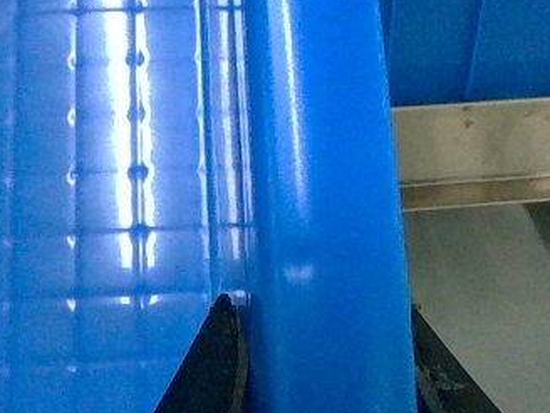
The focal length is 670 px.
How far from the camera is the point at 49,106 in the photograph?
0.765ft

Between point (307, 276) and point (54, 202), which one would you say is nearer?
point (307, 276)

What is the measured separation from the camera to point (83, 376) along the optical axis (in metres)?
0.214

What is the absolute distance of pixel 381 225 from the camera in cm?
7.5

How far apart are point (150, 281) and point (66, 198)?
4.2 cm

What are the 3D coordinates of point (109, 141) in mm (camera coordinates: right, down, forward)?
(-57, -23, 231)

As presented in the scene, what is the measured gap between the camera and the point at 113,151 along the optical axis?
0.758 ft

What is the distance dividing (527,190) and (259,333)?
21.23 inches

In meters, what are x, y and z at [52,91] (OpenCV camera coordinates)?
(-0.079, -0.041, 0.234)

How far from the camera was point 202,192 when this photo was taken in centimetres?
22.2

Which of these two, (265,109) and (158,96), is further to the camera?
(158,96)

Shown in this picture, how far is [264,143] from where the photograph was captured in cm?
7.7

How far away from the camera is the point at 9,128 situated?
23.1cm

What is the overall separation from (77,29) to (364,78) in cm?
18.4

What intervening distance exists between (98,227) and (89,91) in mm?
49

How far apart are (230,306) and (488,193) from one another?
502 millimetres

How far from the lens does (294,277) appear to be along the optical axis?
73 mm

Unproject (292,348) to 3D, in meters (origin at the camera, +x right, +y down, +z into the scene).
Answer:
(0.002, 0.015, 0.072)

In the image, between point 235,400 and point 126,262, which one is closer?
point 235,400

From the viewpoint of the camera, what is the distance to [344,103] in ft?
0.253
